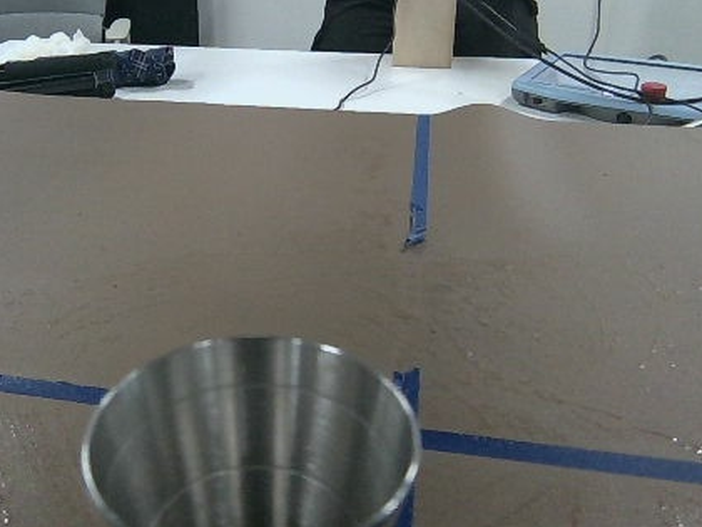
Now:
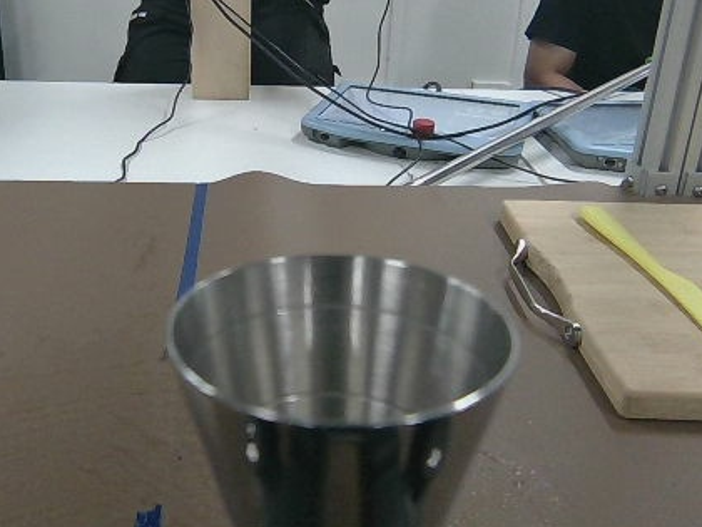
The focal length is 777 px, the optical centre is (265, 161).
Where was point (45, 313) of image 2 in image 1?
[281, 206]
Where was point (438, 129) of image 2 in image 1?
[671, 93]
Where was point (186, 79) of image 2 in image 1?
[386, 48]
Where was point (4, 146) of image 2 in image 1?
[212, 99]
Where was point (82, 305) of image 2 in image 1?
[316, 202]
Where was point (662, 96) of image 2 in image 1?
out of view
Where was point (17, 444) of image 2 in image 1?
[266, 304]
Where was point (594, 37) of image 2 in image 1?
out of view
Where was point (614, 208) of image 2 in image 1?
out of view
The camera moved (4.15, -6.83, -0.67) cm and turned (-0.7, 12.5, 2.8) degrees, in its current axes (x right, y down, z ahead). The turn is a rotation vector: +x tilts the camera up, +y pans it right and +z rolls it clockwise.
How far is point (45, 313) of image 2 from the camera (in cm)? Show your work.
Match in image 1: (281, 206)
Lens distortion: small
With the camera's turn undone = (281, 206) rotated by (0.7, -12.5, -2.8) degrees = (112, 201)
Shift in y = 201 − 313 = -112 px
Pixels from centre = 201 − 161 = 40 px
Depth = (focal length × move down − pixels from centre × move ahead) / shift = (777 × (-6.83) − 40 × (-0.67)) / (-112) = (-5306.91 − (-26.8)) / (-112) = -5280.11 / (-112) = 47.1 cm
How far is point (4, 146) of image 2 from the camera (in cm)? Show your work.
Match in image 1: (212, 99)
Lens distortion: small
With the camera's turn undone = (212, 99) rotated by (0.7, -12.5, -2.8) degrees = (33, 94)
Shift in y = 94 − 146 = -52 px
Pixels from centre = 94 − 161 = -67 px
Depth = (focal length × move down − pixels from centre × move ahead) / shift = (777 × (-6.83) − (-67) × (-0.67)) / (-52) = (-5306.91 − 44.89) / (-52) = -5351.8 / (-52) = 102.9 cm
